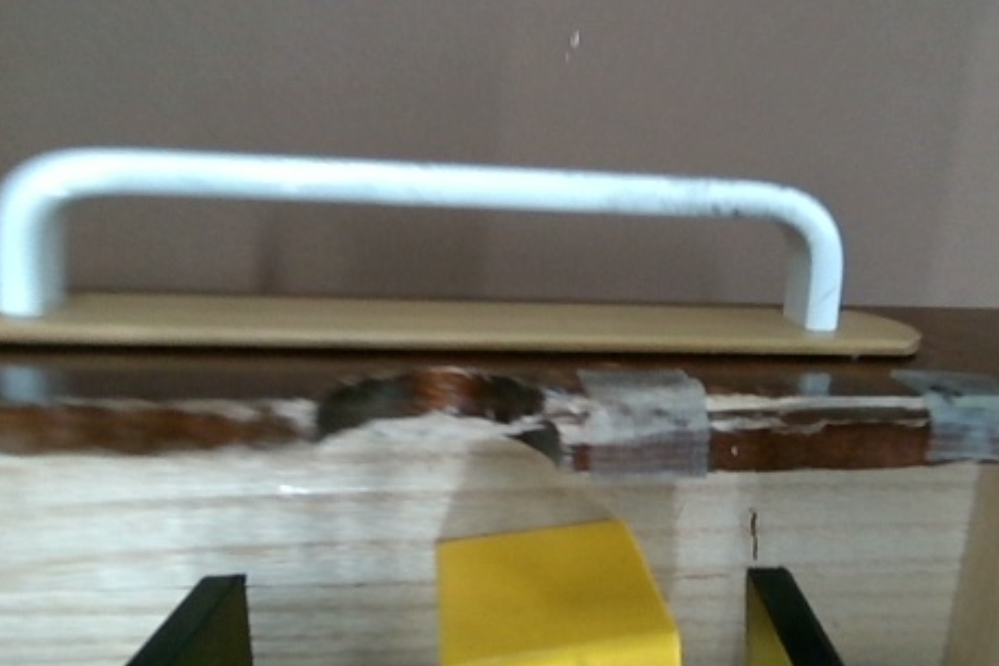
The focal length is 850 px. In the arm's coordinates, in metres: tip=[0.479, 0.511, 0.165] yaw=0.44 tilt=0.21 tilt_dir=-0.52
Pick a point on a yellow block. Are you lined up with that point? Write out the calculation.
Yellow block: pixel (558, 630)
Going straight down, the gripper lands at: (487, 473)
Error right in the picture ≈ 0.012 m
Error up in the picture ≈ -0.015 m
Picture right, in the arm's axes = (cos(yaw), sin(yaw)) = (cos(0.44), sin(0.44)) = (0.905, 0.426)
Picture up, in the arm's axes = (-sin(yaw), cos(yaw)) = (-0.426, 0.905)
Move = error right × picture right + error up × picture up = 0.012 × (0.905, 0.426) + (-0.015) × (-0.426, 0.905) = (0.017, -0.008) m
New position = tip + move = (0.479, 0.511) + (0.017, -0.008) = (0.496, 0.503) m
Distance to move = √(0.017² + (-0.008)²) = 0.019 m
Lined up (within 0.02 m)? 0.019 < 0.02, so yes
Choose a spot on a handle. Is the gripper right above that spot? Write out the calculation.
Handle: pixel (25, 286)
Going straight down, the gripper lands at: (487, 473)
Error right in the picture ≈ -0.084 m
Error up in the picture ≈ 0.061 m
Picture right, in the arm's axes = (cos(yaw), sin(yaw)) = (cos(0.44), sin(0.44)) = (0.905, 0.426)
Picture up, in the arm's axes = (-sin(yaw), cos(yaw)) = (-0.426, 0.905)
Move = error right × picture right + error up × picture up = -0.084 × (0.905, 0.426) + 0.061 × (-0.426, 0.905) = (-0.102, 0.019) m
New position = tip + move = (0.479, 0.511) + (-0.102, 0.019) = (0.377, 0.530) m
Distance to move = √((-0.102)² + 0.019²) = 0.104 m
Lined up (within 0.02 m)? 0.104 ≥ 0.02, so no
